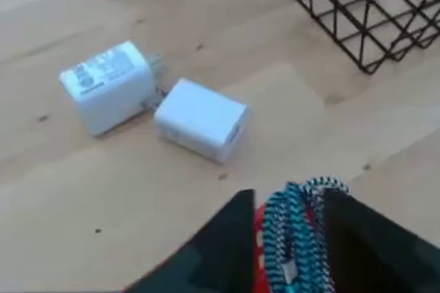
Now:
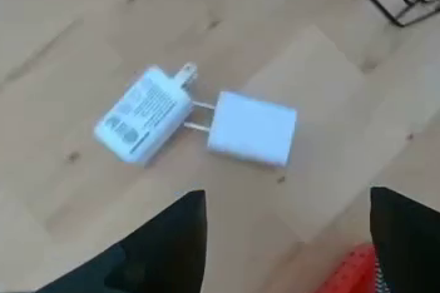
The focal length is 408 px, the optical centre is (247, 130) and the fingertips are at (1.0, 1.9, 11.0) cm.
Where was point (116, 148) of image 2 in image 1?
[71, 88]
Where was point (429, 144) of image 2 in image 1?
[388, 178]
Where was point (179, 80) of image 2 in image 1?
[147, 58]
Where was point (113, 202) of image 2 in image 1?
[59, 162]
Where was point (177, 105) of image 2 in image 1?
[135, 68]
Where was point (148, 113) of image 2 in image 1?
[109, 69]
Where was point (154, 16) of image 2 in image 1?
[154, 35]
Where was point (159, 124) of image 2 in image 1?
[115, 79]
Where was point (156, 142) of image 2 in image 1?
[107, 95]
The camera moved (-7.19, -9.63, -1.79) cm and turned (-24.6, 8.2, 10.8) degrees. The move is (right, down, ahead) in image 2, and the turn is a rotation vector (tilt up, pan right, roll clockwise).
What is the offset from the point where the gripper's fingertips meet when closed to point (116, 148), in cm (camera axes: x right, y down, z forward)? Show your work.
In image 1: (71, 88)
Lens distortion: small
Without the rotation = (71, 88) rotated by (24.6, -8.2, -10.8) degrees = (-60, -71)
Shift in y = -71 - 148 = -219 px
Pixels from centre = -71 - 130 = -201 px
Depth = (focal length · move down - pixels from centre · move ahead) / shift = (408 · (-9.63) - (-201) · (-1.79)) / (-219) = (-3929.04 - 359.79) / (-219) = -4288.83 / (-219) = 19.6 cm
Right of the camera = (x - centre x) · depth / focal length = (116 - 247) · 19.6 / 408 = -6.3 cm
Down from the camera = (y - centre y) · depth / focal length = (148 - 130) · 19.6 / 408 = 0.9 cm
Offset = (right, down, depth) - fingertips = (-6.3, 0.9, 19.6) - (1.0, 1.9, 11.0) = (-7.3, -1.0, 8.6) cm
Between the fingers? no
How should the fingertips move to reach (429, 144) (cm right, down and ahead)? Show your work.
In image 1: (388, 178)
Lens distortion: small
Without the rotation = (388, 178) rotated by (24.6, -8.2, -10.8) degrees = (320, -22)
Shift in y = -22 - 144 = -166 px
Pixels from centre = -22 - 130 = -152 px
Depth = (focal length · move down - pixels from centre · move ahead) / shift = (408 · (-9.63) - (-152) · (-1.79)) / (-166) = (-3929.04 - 272.08) / (-166) = -4201.12 / (-166) = 25.3 cm
Right of the camera = (x - centre x) · depth / focal length = (429 - 247) · 25.3 / 408 = 11.3 cm
Down from the camera = (y - centre y) · depth / focal length = (144 - 130) · 25.3 / 408 = 0.9 cm
Offset = (right, down, depth) - fingertips = (11.3, 0.9, 25.3) - (1.0, 1.9, 11.0) = (10.3, -1.0, 14.3) cm
Between the fingers? no
